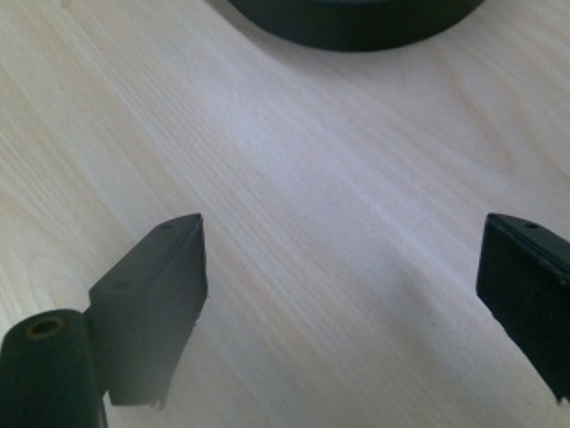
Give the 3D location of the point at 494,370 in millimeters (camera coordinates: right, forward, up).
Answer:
(74, 133, -55)

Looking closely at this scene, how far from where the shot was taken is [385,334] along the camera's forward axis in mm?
141

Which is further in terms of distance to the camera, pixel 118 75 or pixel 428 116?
pixel 118 75

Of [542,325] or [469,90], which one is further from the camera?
[469,90]

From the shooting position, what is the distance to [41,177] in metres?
0.175

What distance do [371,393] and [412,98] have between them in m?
0.117

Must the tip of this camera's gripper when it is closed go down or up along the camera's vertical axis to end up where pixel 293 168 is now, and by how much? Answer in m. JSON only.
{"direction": "up", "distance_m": 0.025}

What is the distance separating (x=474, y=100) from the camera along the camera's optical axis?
15.6 cm

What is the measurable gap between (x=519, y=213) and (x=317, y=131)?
0.281 ft

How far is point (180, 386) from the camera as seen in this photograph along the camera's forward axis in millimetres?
147

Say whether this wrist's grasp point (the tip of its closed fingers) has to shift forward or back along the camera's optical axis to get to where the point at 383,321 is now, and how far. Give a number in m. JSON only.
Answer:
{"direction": "forward", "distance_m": 0.030}

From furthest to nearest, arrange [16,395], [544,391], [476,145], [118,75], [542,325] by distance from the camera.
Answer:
1. [118,75]
2. [476,145]
3. [544,391]
4. [542,325]
5. [16,395]

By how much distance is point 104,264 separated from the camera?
16.1cm

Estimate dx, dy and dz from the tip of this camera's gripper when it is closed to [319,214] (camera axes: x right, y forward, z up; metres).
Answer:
(-0.001, 0.042, 0.006)

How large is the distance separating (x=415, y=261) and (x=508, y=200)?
0.143ft

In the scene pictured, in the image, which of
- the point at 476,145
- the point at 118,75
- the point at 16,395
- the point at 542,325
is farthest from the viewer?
the point at 118,75

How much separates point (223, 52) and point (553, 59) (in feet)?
0.468

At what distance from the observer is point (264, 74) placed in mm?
172

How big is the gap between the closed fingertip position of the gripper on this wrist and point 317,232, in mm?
41

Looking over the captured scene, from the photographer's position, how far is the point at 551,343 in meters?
0.072

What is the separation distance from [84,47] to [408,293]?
185mm

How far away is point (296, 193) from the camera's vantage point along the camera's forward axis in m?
0.157

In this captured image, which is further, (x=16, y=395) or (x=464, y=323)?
(x=464, y=323)

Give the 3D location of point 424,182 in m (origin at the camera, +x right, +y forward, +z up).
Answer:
(0.056, 0.151, 0.012)

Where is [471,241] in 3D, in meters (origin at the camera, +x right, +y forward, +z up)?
(0.071, 0.143, -0.011)

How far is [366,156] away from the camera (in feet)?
0.514

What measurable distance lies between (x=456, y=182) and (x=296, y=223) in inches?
2.58
